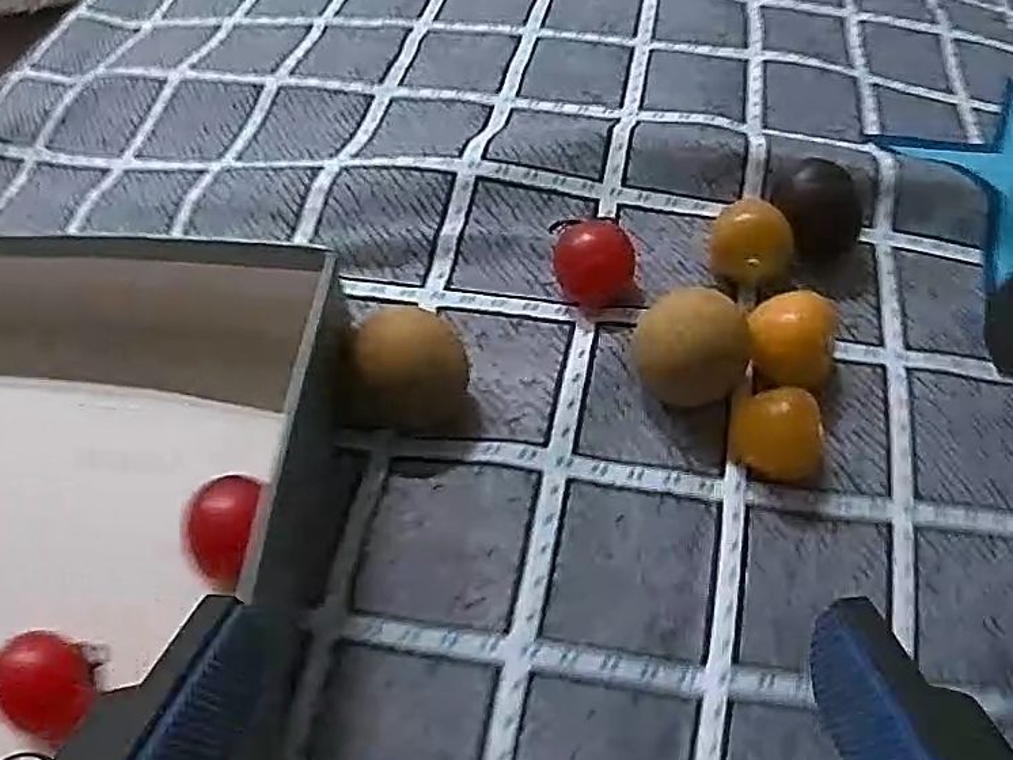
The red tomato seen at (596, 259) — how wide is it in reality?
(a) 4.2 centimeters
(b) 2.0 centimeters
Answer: b
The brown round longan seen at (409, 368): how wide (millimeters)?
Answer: 27 millimeters
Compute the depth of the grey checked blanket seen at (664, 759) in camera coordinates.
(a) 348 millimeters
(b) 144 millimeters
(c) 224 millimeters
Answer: b
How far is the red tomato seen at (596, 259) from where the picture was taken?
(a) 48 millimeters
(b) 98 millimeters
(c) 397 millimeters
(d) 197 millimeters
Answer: d
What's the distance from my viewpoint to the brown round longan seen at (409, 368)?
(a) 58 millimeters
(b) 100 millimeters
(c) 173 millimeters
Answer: c
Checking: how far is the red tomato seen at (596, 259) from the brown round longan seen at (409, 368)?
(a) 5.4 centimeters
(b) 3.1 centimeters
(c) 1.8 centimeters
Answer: a
